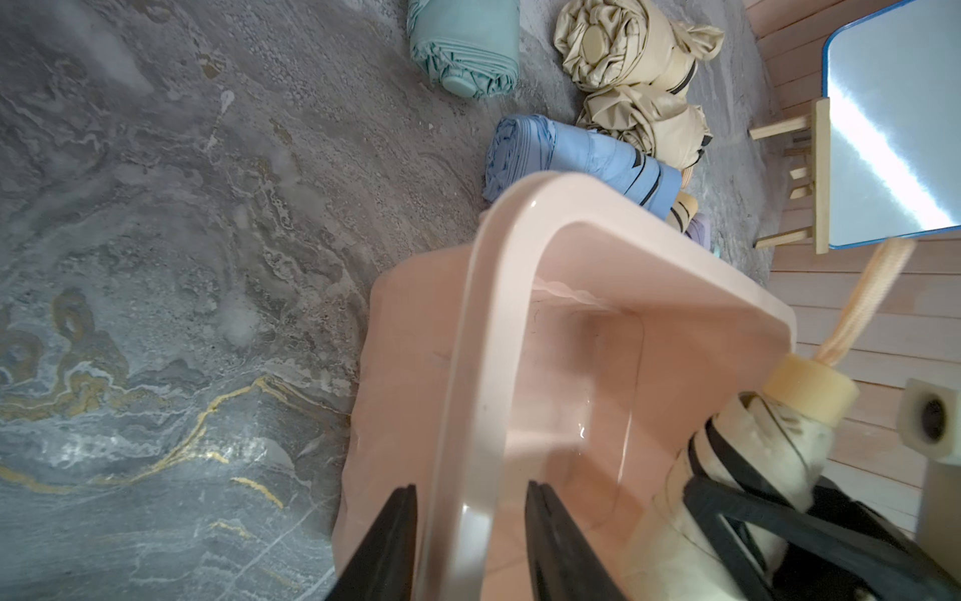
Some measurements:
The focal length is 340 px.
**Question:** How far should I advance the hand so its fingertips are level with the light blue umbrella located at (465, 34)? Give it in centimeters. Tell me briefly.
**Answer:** About 16.1 centimeters along the axis.

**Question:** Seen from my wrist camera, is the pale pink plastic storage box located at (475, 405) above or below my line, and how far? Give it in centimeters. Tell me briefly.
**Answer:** 3.1 centimeters up in the tool frame.

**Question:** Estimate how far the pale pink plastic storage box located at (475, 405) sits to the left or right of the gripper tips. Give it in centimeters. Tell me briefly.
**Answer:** Close to 0.1 centimeters to the right.

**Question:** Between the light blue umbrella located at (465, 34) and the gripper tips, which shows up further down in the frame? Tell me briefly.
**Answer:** In the frame, the gripper tips appear further down.

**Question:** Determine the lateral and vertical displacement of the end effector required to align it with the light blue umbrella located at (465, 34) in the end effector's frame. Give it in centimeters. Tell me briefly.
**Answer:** About 0.3 centimeters to the left and 12.9 centimeters up.

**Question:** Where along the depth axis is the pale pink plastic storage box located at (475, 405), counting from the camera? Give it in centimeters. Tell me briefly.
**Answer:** Estimated at 8.2 centimeters.

